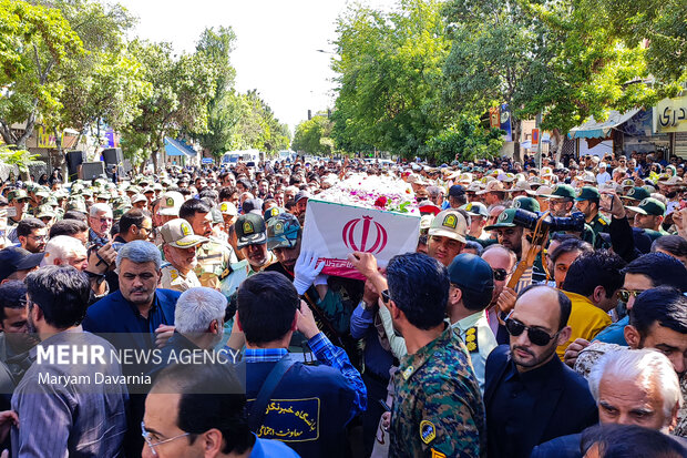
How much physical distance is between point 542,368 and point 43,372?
2.37 metres

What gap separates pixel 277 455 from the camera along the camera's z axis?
2.24 meters

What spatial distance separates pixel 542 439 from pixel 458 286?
100 centimetres

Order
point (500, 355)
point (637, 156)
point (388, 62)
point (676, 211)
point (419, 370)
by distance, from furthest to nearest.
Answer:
point (388, 62), point (637, 156), point (676, 211), point (500, 355), point (419, 370)

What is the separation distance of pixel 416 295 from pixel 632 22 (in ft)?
36.4

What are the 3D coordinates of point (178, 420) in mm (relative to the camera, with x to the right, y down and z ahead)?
(-583, 679, 2053)

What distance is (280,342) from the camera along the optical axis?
9.11 ft

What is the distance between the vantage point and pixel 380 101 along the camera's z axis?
31766 mm

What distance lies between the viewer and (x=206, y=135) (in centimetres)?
5741

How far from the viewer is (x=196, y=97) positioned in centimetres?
3694

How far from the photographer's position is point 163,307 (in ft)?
13.7

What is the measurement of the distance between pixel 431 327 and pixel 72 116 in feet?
89.2

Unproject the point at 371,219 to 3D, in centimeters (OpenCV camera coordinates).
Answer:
(18, -6, 365)

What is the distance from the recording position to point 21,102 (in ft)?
66.8

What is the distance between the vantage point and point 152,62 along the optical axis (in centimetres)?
3538

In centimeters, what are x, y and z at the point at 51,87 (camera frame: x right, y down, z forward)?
(-1152, -559, 2284)

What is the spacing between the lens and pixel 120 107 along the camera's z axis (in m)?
27.2

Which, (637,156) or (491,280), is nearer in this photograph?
(491,280)

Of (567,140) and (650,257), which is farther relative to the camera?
(567,140)

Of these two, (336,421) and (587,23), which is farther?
(587,23)

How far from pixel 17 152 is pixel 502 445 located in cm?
1446

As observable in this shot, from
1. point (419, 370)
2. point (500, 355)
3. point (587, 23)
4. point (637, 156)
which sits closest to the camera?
point (419, 370)

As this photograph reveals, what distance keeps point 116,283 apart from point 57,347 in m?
2.37
